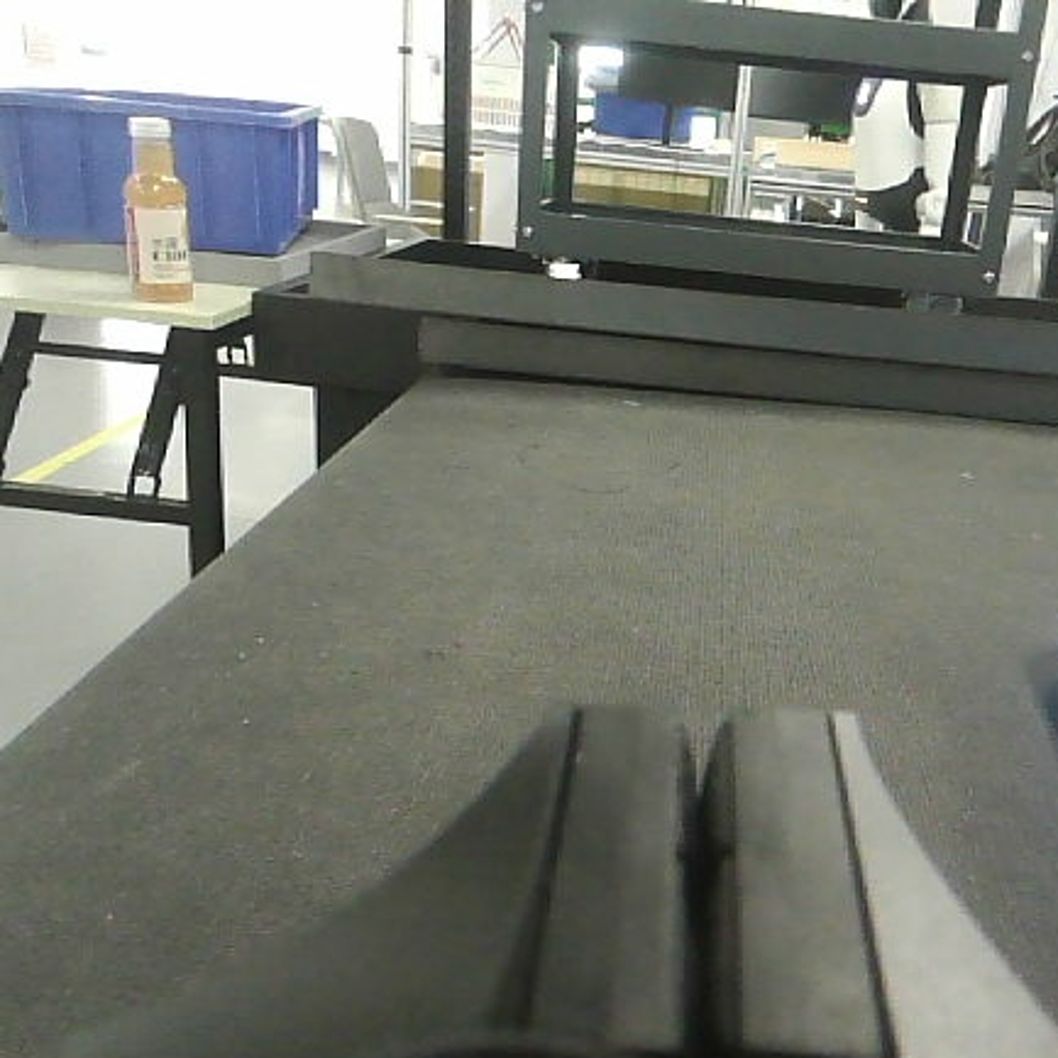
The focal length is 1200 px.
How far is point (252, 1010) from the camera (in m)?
0.067
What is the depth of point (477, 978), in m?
0.070
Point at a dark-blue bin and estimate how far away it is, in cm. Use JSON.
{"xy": [250, 172], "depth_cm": 136.7}
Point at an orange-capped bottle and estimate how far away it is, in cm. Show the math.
Position in the image: (157, 211)
Edges: (154, 117), (161, 300)
Size in the image = sqrt((161 - 154)^2 + (300 - 117)^2) = 183 px
Actual size ≈ 19.4 cm
Depth = focal length * actual size / size in the image = 1200 * 19.4 / 183 = 127.2 cm
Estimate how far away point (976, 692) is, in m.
0.518
